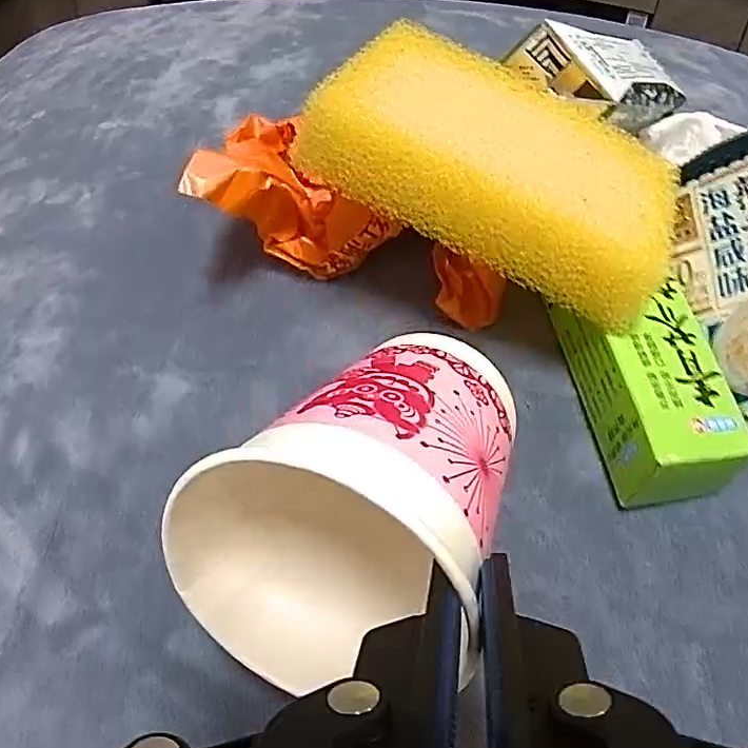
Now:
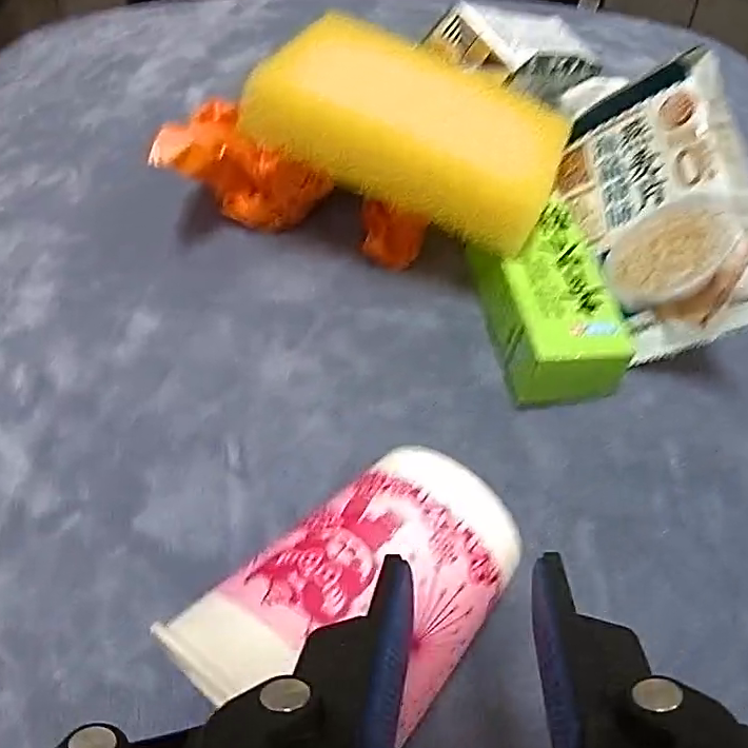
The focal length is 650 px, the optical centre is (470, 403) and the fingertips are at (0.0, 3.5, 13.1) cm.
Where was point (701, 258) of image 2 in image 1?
out of view
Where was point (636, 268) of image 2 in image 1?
out of view
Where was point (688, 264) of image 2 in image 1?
out of view
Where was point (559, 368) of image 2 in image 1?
[679, 470]
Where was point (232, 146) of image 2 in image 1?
[278, 176]
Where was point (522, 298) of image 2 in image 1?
[634, 382]
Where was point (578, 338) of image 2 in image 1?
[701, 435]
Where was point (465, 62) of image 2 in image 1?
[554, 90]
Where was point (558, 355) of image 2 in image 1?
[680, 456]
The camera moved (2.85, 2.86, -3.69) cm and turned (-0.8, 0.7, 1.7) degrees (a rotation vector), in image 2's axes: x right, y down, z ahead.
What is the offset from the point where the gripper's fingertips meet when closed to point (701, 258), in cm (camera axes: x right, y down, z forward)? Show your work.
Same point in image 1: out of view, so can't triangulate
Estimated depth ≈ 22.5 cm
Right of the camera ≈ 8.5 cm
Down from the camera ≈ -5.3 cm
From the fingertips = (right, down, depth) - fingertips = (8.5, -5.3, 22.5) - (0.0, 3.5, 13.1) = (8.5, -8.8, 9.4) cm
Between the fingers? no
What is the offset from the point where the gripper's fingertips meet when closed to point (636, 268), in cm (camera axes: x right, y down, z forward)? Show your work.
Same point in image 1: out of view, so can't triangulate
Estimated depth ≈ 24.5 cm
Right of the camera ≈ 6.5 cm
Down from the camera ≈ -5.3 cm
From the fingertips = (right, down, depth) - fingertips = (6.5, -5.3, 24.5) - (0.0, 3.5, 13.1) = (6.5, -8.8, 11.4) cm
Between the fingers? no
